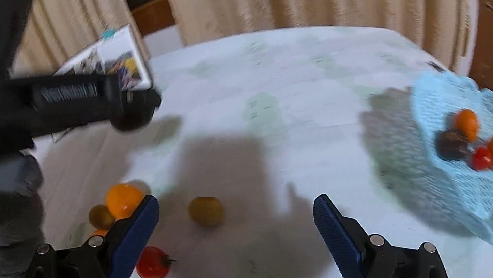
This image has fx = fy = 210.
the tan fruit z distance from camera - 6.1 inches
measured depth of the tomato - 4.9 inches
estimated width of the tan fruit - 1.1 inches
